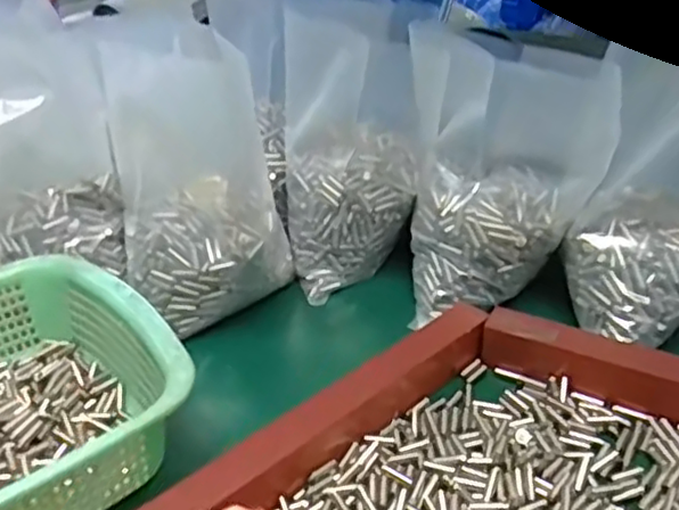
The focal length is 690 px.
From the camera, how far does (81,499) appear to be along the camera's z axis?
377mm

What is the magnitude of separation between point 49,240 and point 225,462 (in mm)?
246

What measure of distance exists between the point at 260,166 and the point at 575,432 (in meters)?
0.291

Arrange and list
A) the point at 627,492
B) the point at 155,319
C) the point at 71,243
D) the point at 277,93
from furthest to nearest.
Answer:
the point at 277,93 → the point at 71,243 → the point at 155,319 → the point at 627,492

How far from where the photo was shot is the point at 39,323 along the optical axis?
1.715 feet

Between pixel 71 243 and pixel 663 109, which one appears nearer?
pixel 663 109

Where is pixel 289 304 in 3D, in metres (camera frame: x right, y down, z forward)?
(-0.042, 0.042, 0.583)

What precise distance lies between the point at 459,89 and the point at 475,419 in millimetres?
228

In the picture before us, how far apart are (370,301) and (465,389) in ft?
0.442

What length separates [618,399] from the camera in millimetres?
458

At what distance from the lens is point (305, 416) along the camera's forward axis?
1.362 ft

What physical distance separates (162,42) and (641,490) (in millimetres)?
438

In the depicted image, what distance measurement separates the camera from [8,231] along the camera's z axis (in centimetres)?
52.5

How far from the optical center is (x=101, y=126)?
538 millimetres

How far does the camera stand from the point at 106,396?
0.476 m

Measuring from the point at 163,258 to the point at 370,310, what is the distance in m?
0.177

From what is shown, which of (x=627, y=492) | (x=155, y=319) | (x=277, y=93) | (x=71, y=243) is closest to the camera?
(x=627, y=492)

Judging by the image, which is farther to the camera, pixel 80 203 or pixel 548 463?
pixel 80 203

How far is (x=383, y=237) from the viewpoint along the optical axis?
58.0 cm

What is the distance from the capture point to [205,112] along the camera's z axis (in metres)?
0.494

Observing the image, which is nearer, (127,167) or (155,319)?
(155,319)

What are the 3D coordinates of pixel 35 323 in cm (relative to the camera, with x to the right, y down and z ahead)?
(-22.9, 5.2, 52.2)

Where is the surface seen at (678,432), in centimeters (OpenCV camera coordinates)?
(21.2, 11.1, 43.3)
